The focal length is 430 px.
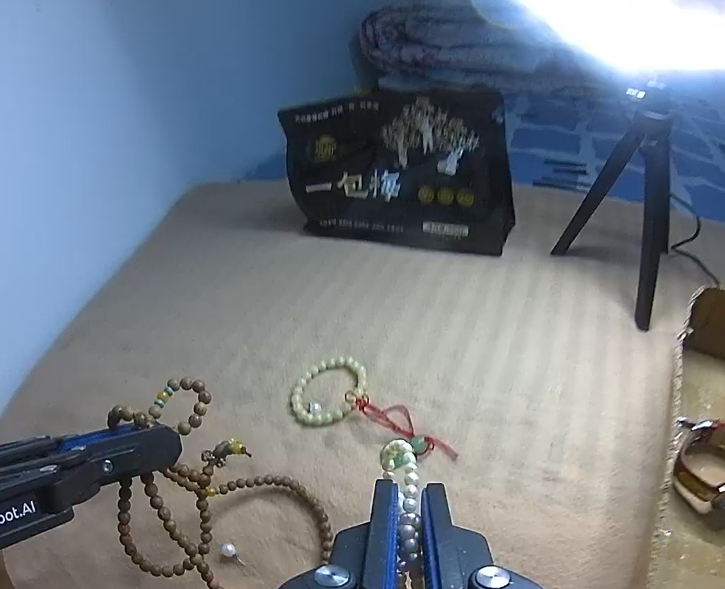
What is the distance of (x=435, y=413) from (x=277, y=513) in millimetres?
126

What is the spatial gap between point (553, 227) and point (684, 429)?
26.9cm

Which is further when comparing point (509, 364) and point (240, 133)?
point (240, 133)

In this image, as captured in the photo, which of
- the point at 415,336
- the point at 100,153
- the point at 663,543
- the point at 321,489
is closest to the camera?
the point at 663,543

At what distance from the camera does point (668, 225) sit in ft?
1.164

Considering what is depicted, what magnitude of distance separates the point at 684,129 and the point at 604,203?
1.944 ft

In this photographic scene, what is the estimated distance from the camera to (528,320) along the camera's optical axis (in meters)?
0.332

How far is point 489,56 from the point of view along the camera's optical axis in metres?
0.927

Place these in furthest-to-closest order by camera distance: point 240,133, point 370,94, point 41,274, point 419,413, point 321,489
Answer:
point 240,133 → point 41,274 → point 370,94 → point 419,413 → point 321,489

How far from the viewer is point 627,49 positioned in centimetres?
23.5

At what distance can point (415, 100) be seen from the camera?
37.1 centimetres

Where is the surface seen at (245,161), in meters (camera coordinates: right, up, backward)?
(-0.231, 0.270, -0.803)

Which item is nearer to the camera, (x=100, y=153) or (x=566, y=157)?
(x=100, y=153)

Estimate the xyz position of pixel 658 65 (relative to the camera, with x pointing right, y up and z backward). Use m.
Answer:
(0.204, 0.184, -0.227)

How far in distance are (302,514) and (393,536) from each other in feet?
0.601

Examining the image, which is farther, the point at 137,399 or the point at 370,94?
the point at 370,94

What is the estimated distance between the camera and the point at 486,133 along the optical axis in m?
0.361

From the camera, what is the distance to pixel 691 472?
0.584 feet

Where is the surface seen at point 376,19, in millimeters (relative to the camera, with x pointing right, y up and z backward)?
(16, 717, -943)

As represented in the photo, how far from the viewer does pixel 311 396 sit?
0.318 metres

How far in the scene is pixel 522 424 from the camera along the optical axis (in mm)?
260

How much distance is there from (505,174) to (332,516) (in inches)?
12.64

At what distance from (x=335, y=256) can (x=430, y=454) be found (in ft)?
0.847
